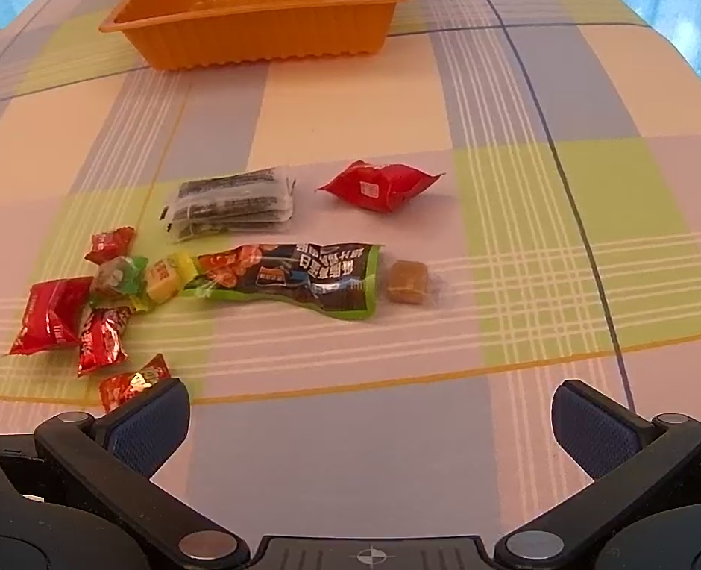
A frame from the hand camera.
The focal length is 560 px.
> How far off is the orange tray located at (261, 33) from whoever took this picture? Roughly is fine. Answer in a sentence.
From where the picture was taken, the orange tray located at (261, 33) is about 17 inches away.
> how far away is the caramel located at (408, 281) from the camera in this shot
Roughly is fine. Answer in a sentence.
The image puts the caramel located at (408, 281) at a depth of 12 inches.
> I'd like the distance from the camera to the point at (442, 205). Roughly is fine. Answer in a sentence.
Along the camera's viewing axis, the point at (442, 205) is 14 inches out.
> Which of the two, the point at (300, 209) or the point at (568, 83), is further from the camera? Answer in a sentence.
Out of the point at (300, 209) and the point at (568, 83), the one further from the camera is the point at (568, 83).
> How far back from the lens is the point at (277, 183)? Roughly is fine. Answer in a sentence.
The point at (277, 183) sits 14 inches from the camera.
